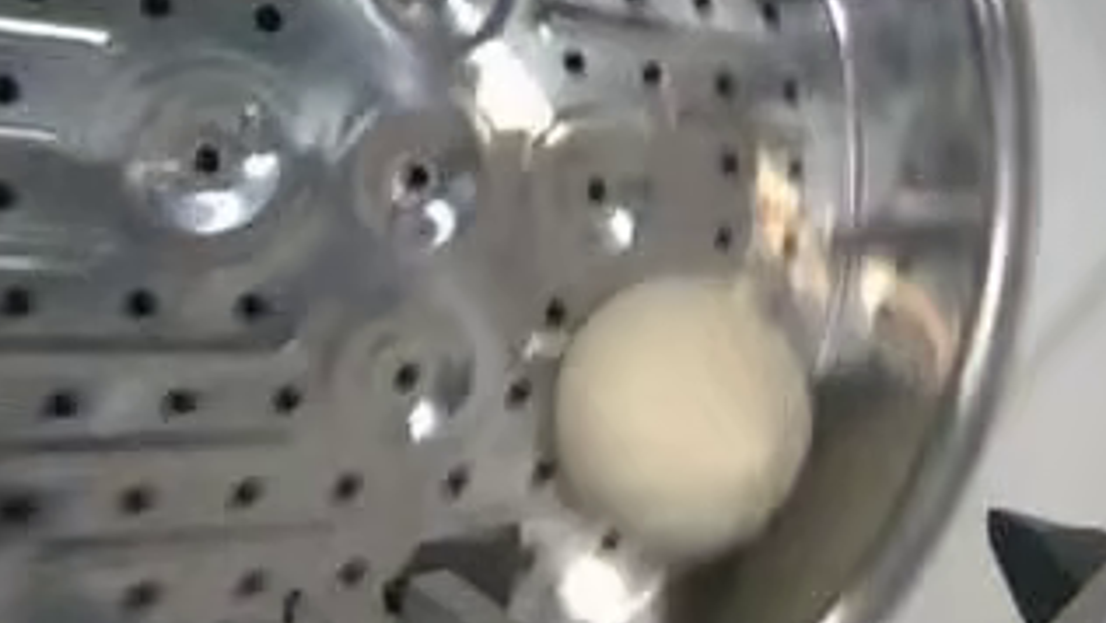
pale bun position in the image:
684,414
